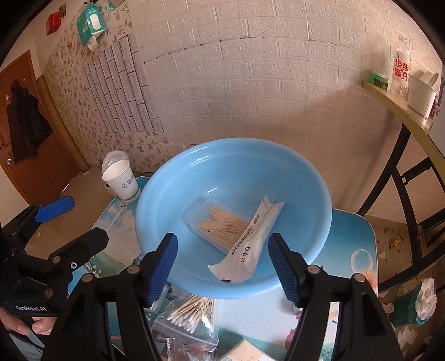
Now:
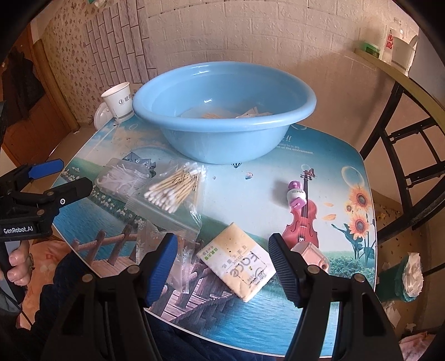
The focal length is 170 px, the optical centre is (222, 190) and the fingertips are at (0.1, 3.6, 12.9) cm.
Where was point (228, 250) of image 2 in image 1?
[240, 360]
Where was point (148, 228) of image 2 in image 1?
[175, 346]
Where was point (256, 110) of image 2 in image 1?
[267, 202]
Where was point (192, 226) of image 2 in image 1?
[210, 341]
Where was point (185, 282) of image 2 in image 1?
out of view
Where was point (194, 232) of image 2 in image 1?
[213, 345]
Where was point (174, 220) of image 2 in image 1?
[195, 338]
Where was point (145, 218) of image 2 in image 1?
[171, 336]
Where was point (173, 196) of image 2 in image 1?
[193, 320]
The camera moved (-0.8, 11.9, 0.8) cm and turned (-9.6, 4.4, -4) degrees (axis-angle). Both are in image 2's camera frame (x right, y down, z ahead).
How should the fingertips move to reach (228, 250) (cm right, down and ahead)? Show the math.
In image 1: (240, 360)
Lens distortion: too large to triangulate
Depth ≈ 14.4 cm
Right of the camera ≈ 0.5 cm
Down from the camera ≈ 5.3 cm
Offset = (right, down, depth) - fingertips = (0.5, 5.3, 14.4) - (0.1, 3.6, 12.9) = (0.4, 1.7, 1.5) cm
Between the fingers? no
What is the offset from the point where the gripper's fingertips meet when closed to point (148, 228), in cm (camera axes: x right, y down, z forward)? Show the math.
In image 1: (175, 346)
Lens distortion: too large to triangulate
Depth ≈ 14.9 cm
Right of the camera ≈ -7.1 cm
Down from the camera ≈ 3.7 cm
Offset = (right, down, depth) - fingertips = (-7.1, 3.7, 14.9) - (0.1, 3.6, 12.9) = (-7.2, 0.1, 2.0) cm
Between the fingers? no
